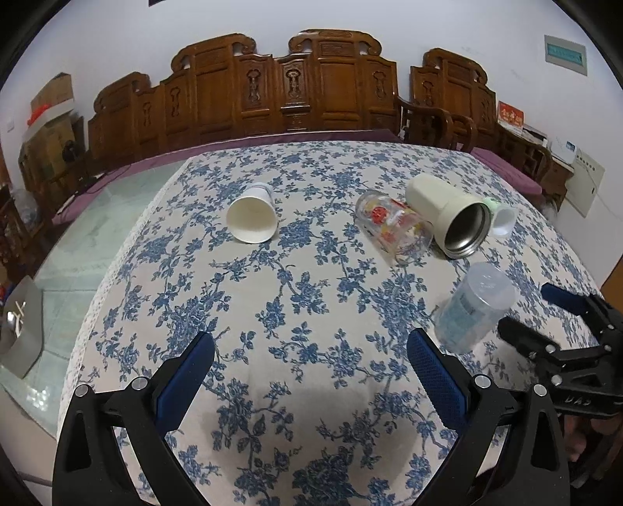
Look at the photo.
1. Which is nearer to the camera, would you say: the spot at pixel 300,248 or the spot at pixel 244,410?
The spot at pixel 244,410, I think.
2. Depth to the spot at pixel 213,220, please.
I'd estimate 37.5cm.
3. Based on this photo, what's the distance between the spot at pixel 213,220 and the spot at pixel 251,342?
My estimate is 23.9cm.
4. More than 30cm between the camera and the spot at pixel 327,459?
no
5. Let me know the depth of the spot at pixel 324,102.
Depth: 110.3cm.
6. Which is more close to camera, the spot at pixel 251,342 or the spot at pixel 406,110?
The spot at pixel 251,342.
